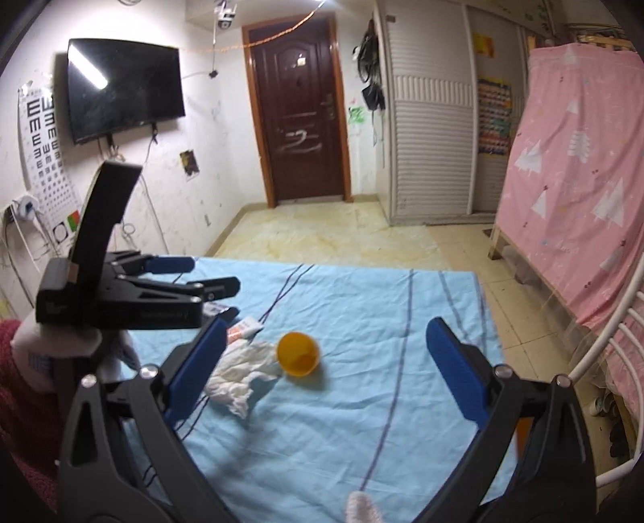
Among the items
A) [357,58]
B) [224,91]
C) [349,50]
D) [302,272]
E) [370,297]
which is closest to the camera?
[370,297]

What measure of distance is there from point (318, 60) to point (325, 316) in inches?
97.76

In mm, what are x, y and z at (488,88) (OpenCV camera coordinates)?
(1331, -1357, 1358)

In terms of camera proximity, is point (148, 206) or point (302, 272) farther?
point (148, 206)

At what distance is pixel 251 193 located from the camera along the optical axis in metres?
2.591

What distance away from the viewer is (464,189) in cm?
182.2

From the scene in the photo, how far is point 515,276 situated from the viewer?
4.272 feet

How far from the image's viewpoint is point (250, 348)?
22.8 cm

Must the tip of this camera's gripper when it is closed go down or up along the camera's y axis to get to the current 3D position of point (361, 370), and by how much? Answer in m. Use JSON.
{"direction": "down", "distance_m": 0.075}

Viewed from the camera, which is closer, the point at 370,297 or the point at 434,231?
the point at 370,297

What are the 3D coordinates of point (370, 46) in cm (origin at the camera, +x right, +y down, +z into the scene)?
(31.9, -149.7, 130.7)

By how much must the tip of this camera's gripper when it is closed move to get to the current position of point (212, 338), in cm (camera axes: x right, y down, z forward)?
(-4.6, -0.3, -4.2)

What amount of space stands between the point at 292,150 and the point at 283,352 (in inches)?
96.78

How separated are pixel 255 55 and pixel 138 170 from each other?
2.612 m

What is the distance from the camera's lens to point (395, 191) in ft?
6.184

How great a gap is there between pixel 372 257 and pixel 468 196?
1.051 m

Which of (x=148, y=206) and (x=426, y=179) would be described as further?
(x=426, y=179)

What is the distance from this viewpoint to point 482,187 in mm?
1833

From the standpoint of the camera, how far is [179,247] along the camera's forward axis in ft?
4.830

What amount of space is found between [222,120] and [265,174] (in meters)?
0.746

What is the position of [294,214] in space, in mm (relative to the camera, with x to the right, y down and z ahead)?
(-315, -391, 2447)

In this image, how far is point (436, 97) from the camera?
1.449m

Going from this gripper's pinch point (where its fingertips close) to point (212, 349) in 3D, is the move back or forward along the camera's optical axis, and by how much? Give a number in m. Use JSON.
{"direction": "back", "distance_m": 0.044}

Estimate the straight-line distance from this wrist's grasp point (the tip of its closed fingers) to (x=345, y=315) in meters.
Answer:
0.158

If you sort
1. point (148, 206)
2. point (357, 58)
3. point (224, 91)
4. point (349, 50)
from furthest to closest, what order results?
point (224, 91), point (349, 50), point (357, 58), point (148, 206)

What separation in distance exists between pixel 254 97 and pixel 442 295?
249.5cm

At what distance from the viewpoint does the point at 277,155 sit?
7.872 ft
